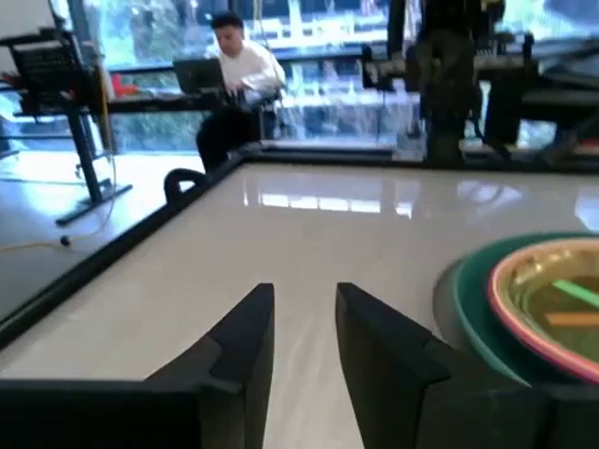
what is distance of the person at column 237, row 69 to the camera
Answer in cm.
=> 249.6 centimetres
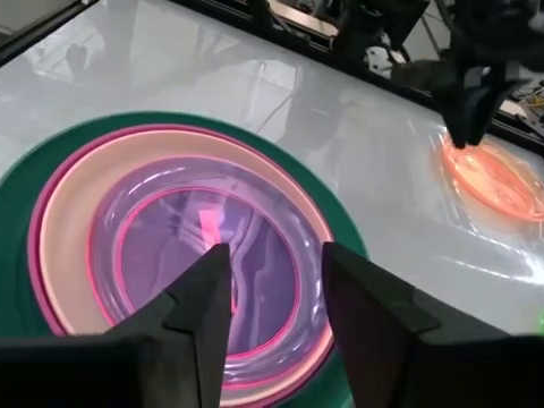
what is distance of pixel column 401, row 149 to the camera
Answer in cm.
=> 48.9 centimetres
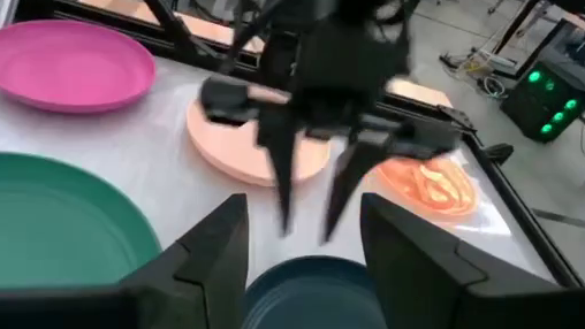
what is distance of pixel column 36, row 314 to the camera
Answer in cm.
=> 3.4 centimetres
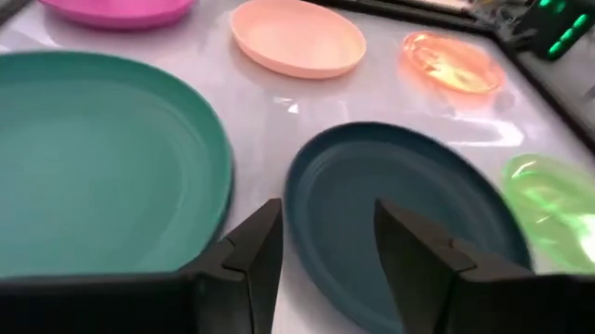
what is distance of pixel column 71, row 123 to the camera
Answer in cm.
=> 25.6 centimetres
